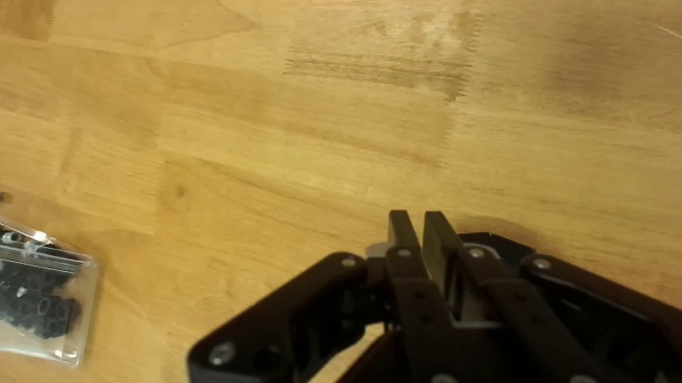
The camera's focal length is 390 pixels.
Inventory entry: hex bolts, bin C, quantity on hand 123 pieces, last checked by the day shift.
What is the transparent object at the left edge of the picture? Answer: A plastic container holding small parts
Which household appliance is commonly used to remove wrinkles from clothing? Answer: A clothes iron
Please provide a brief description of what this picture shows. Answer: A dark robotic gripper is positioned over a light wooden surface, with a clear plastic container of small black parts at the left edge.
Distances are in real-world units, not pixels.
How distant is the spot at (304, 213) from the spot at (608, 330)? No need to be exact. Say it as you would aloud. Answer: Twenty-two centimetres
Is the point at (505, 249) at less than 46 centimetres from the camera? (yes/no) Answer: Yes
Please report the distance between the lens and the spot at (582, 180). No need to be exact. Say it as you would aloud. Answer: Twenty-three centimetres
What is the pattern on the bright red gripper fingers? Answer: The gripper fingers are black, not red.
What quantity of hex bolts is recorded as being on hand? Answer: 123 pieces
